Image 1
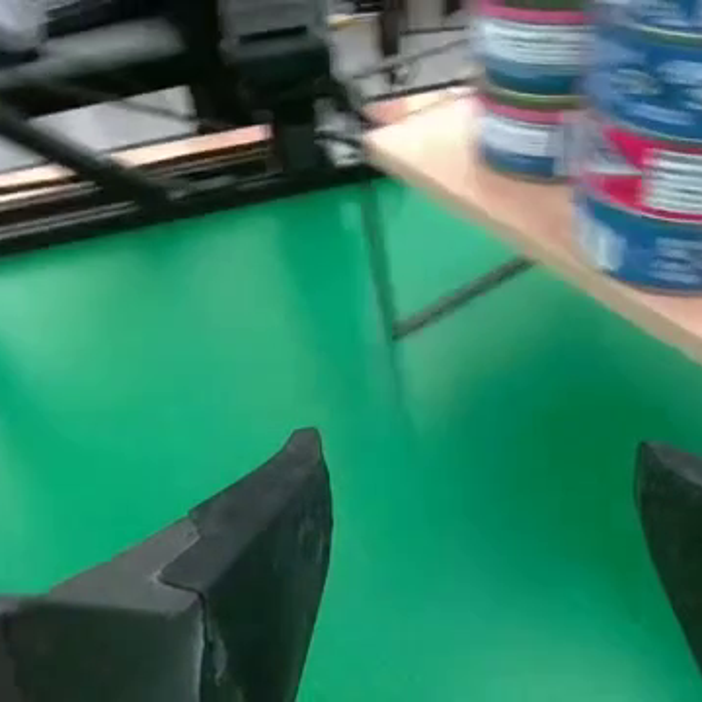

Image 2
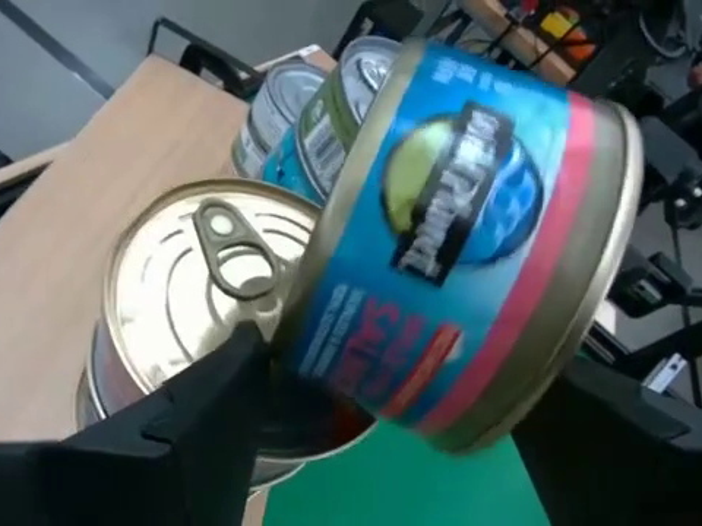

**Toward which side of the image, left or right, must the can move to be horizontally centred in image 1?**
left

